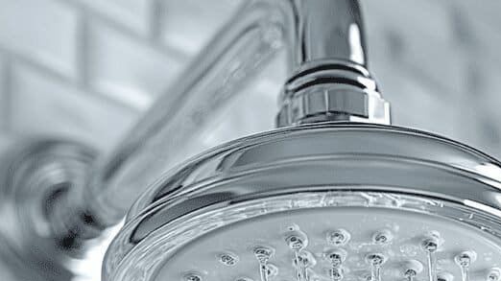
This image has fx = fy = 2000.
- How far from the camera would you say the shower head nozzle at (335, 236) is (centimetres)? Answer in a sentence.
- Looking through the camera, the shower head nozzle at (335, 236) is about 63.7 centimetres away.
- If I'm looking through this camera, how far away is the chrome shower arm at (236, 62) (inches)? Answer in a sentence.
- The chrome shower arm at (236, 62) has a depth from the camera of 29.0 inches.
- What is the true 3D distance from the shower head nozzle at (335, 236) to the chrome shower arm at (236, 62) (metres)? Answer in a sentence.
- A string stretched from the shower head nozzle at (335, 236) to the chrome shower arm at (236, 62) would measure 0.129 metres.
